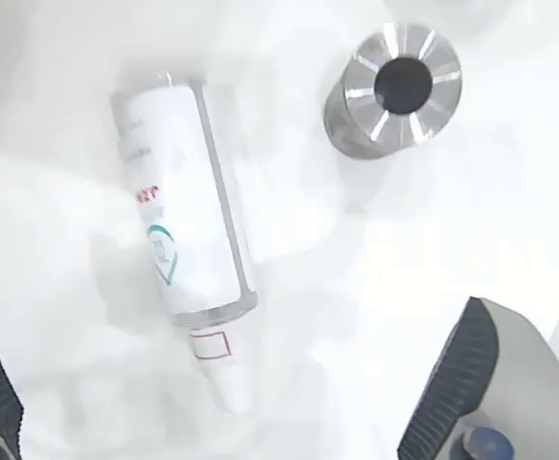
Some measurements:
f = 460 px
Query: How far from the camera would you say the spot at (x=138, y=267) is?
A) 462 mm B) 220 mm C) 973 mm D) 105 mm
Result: B
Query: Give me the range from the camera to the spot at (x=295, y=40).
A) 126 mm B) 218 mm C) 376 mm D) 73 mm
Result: B
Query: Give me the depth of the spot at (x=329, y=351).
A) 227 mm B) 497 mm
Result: A
